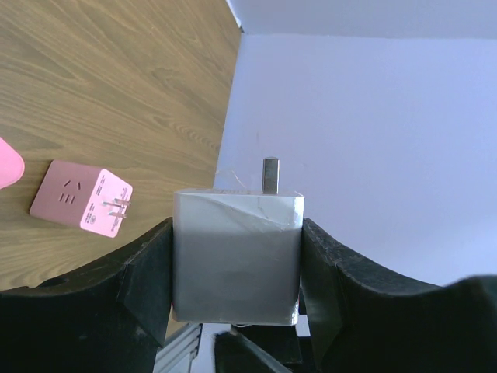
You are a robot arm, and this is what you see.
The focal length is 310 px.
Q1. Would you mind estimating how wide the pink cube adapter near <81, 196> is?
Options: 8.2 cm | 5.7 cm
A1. 5.7 cm

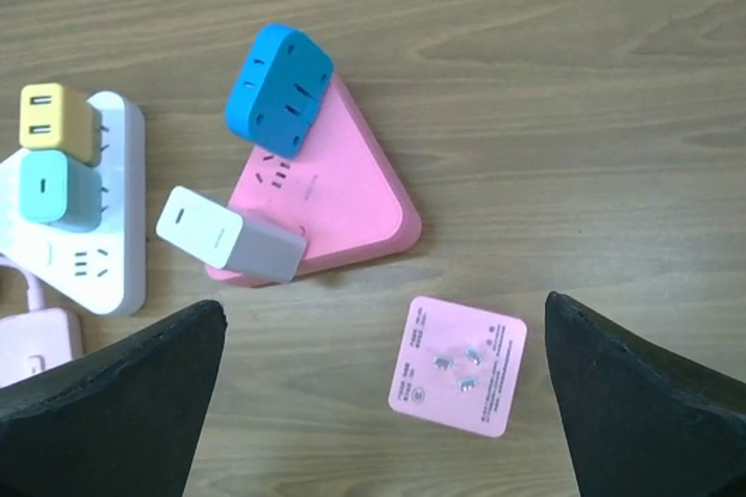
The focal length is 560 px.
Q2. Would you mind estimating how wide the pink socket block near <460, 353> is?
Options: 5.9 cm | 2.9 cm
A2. 5.9 cm

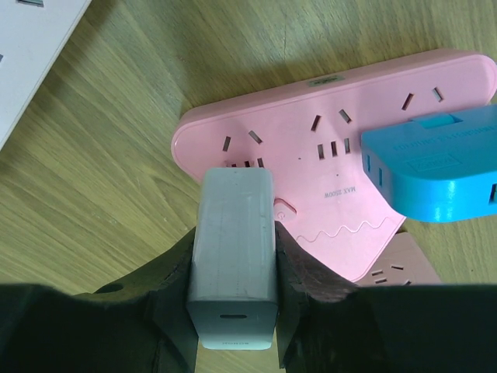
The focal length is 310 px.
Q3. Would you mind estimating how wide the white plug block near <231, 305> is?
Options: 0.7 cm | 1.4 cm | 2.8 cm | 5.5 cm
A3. 2.8 cm

